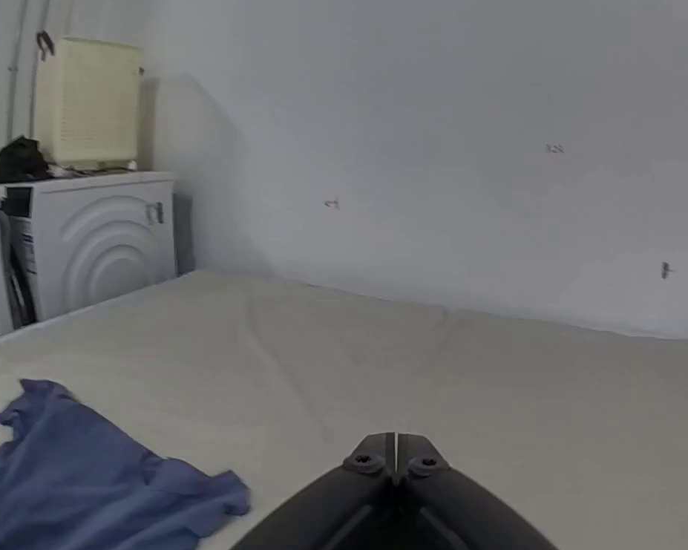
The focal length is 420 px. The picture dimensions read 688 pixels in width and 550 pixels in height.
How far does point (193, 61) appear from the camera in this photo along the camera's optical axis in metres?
1.46

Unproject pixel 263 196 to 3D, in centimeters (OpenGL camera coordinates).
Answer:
(-27.7, 26.6, -141.4)

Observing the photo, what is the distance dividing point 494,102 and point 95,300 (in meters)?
1.32

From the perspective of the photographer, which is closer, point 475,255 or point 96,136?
point 475,255

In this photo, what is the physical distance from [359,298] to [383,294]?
129mm

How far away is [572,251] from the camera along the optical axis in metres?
0.99

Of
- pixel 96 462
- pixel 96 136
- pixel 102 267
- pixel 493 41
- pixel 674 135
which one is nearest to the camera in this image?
pixel 96 462

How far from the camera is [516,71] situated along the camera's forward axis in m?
0.96

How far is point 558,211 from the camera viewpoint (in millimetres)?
991

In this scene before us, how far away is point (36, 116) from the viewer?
4.016ft

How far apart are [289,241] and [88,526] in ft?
3.64

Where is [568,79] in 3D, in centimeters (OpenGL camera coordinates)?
(56.9, 50.7, -90.5)

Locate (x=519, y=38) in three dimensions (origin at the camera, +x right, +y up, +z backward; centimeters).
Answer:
(45.2, 63.2, -93.7)

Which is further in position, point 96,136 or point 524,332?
point 96,136

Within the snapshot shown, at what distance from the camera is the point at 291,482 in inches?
18.67

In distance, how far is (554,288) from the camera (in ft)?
3.40

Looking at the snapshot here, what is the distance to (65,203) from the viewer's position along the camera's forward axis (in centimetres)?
105.4

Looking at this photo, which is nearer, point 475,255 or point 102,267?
point 475,255

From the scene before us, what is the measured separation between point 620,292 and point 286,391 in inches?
34.57

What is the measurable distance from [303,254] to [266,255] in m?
0.16

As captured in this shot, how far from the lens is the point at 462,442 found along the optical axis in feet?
1.79

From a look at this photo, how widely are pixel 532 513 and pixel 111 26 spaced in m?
2.40

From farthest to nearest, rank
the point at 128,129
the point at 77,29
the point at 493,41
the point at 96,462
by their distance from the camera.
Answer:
1. the point at 77,29
2. the point at 128,129
3. the point at 493,41
4. the point at 96,462
